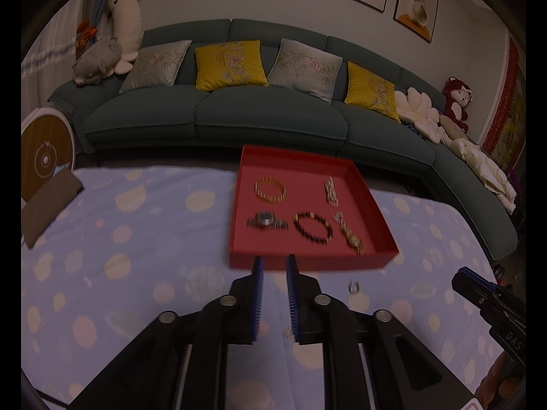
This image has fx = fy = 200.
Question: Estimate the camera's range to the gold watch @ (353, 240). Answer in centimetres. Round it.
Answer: 30 cm.

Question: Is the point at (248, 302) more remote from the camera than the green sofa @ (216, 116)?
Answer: No.

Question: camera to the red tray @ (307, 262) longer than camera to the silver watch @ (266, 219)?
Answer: No.

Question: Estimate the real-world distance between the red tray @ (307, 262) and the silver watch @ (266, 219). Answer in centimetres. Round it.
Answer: 9 cm.

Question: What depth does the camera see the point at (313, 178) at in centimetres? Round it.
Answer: 42 cm.

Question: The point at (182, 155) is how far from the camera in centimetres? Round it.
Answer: 110 cm.

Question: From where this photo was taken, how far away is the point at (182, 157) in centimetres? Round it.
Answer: 108 cm.

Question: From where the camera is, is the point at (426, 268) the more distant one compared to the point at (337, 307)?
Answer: Yes.

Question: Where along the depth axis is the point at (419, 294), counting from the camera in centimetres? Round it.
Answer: 25 cm.

